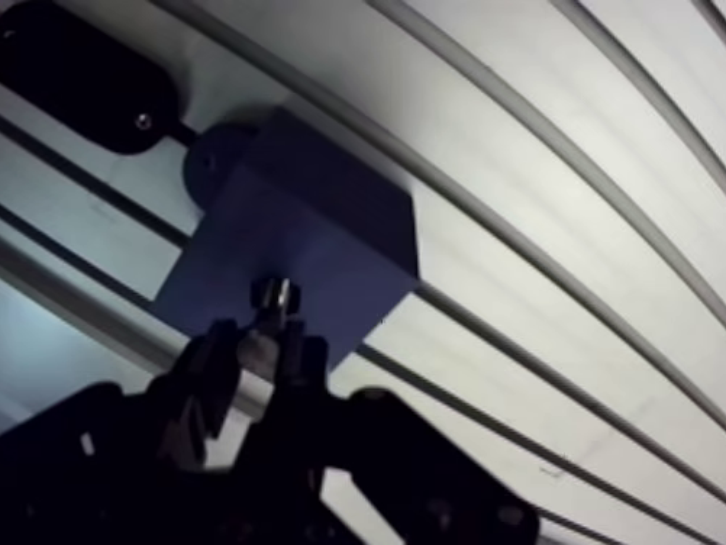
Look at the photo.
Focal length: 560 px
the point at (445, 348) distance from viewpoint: 11.8 in
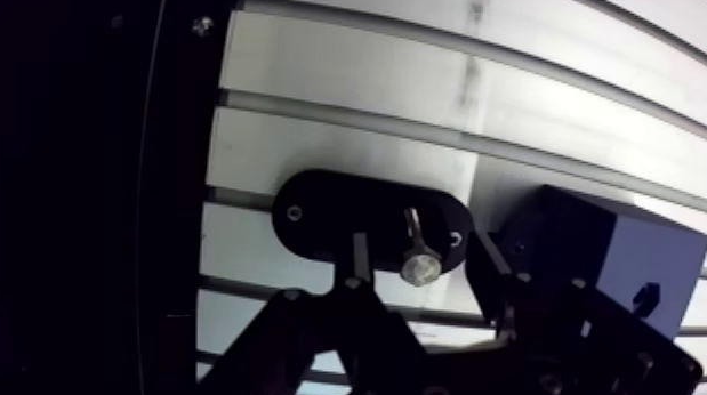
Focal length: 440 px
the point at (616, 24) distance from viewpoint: 8.4 in
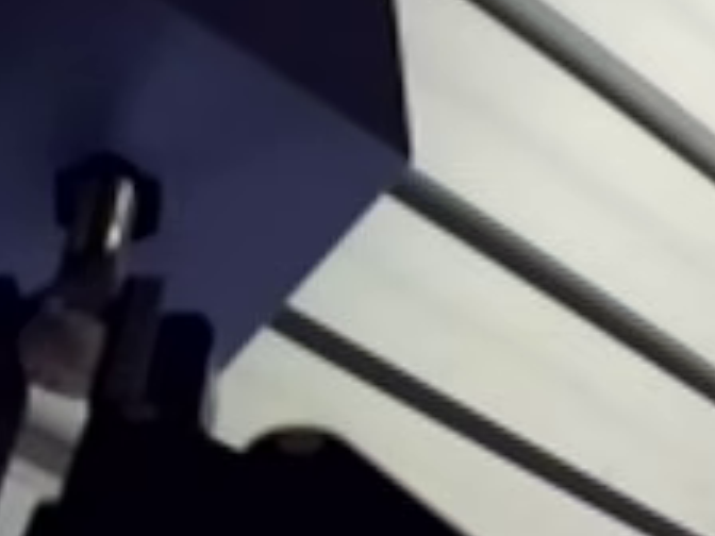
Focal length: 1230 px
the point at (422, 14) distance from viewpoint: 10.3 in
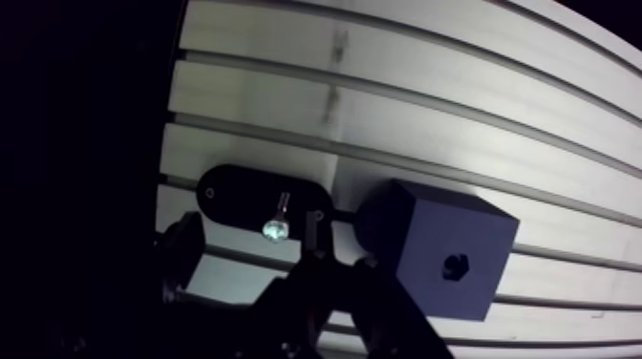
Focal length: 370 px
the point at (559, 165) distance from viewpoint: 10.6 in
